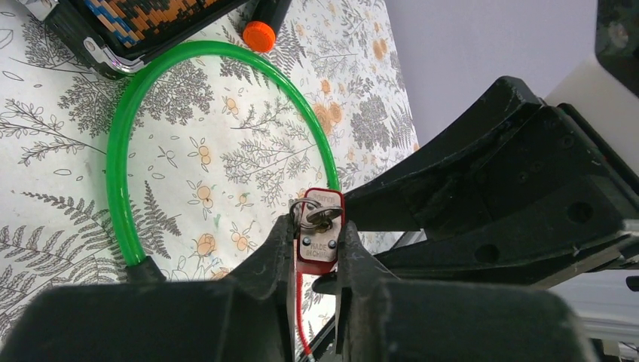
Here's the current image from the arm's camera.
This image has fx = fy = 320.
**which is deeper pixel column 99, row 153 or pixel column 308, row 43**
pixel column 308, row 43

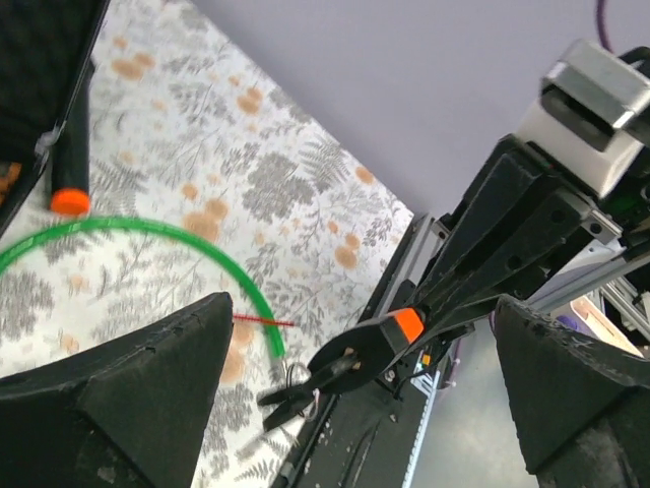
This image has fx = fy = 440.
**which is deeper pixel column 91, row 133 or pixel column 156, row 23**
pixel column 156, row 23

